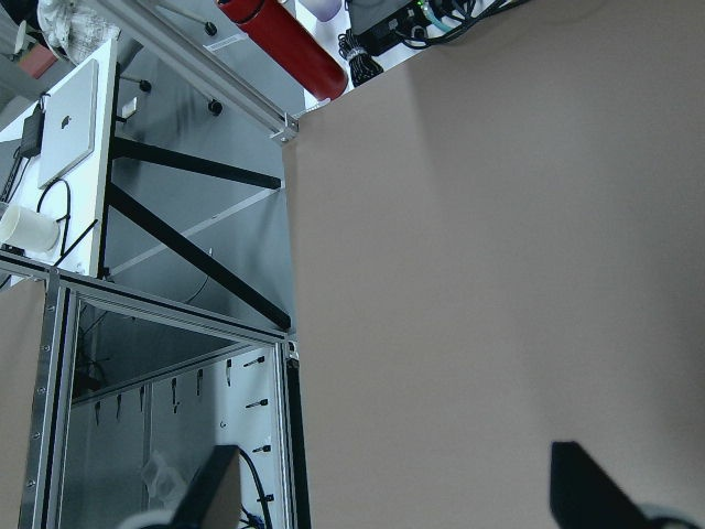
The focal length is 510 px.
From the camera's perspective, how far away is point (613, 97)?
489 mm

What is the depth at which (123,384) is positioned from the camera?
188.6 centimetres

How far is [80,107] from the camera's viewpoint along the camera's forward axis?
1244mm

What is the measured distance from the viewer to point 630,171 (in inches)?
18.35

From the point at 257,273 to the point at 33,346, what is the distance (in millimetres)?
891

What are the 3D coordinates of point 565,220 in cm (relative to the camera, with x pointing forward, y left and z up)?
(48.7, -20.2, 4.4)

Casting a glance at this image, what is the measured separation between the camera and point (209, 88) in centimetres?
59.9

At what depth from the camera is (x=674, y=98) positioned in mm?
460

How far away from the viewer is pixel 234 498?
0.437ft

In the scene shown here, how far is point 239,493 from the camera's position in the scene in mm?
139

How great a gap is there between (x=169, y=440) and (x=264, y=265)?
0.651 m

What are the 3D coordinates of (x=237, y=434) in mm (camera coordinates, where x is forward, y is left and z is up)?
(1528, 344, -500)

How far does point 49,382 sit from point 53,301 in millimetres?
159

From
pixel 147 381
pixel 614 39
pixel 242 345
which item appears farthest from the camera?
pixel 147 381

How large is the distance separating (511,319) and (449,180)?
0.168 meters

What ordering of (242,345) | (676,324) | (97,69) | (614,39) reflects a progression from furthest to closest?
1. (242,345)
2. (97,69)
3. (614,39)
4. (676,324)

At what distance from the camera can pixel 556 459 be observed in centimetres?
13.0

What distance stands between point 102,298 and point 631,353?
0.994 metres

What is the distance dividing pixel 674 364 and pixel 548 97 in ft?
0.926

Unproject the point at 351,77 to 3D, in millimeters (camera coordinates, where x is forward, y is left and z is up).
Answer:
(755, 2, 279)

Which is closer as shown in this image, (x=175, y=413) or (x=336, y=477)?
(x=336, y=477)

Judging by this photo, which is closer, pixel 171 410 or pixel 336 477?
pixel 336 477

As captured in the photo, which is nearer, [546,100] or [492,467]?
[492,467]
